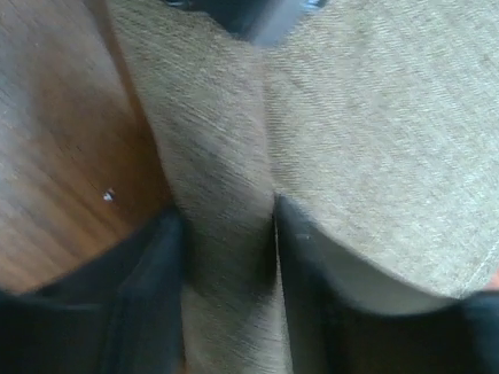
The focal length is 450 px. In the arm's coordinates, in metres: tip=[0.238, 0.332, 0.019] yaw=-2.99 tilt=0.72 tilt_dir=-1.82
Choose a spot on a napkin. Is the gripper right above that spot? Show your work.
Napkin: at (398, 122)
Going straight down, the gripper lands at: (231, 206)
Error right in the picture ≈ 0.069 m
Error up in the picture ≈ 0.023 m
Picture right, in the arm's axes = (cos(yaw), sin(yaw)) = (cos(-2.99), sin(-2.99)) = (-0.989, -0.151)
Picture up, in the arm's axes = (-sin(yaw), cos(yaw)) = (0.151, -0.989)
Move = error right × picture right + error up × picture up = 0.069 × (-0.989, -0.151) + 0.023 × (0.151, -0.989) = (-0.065, -0.033) m
Target = tip + move = (0.238, 0.332) + (-0.065, -0.033) = (0.173, 0.299) m
Length of the move = √((-0.065)² + (-0.033)²) = 0.073 m
Lined up (within 0.02 m)? 0.073 ≥ 0.02, so no
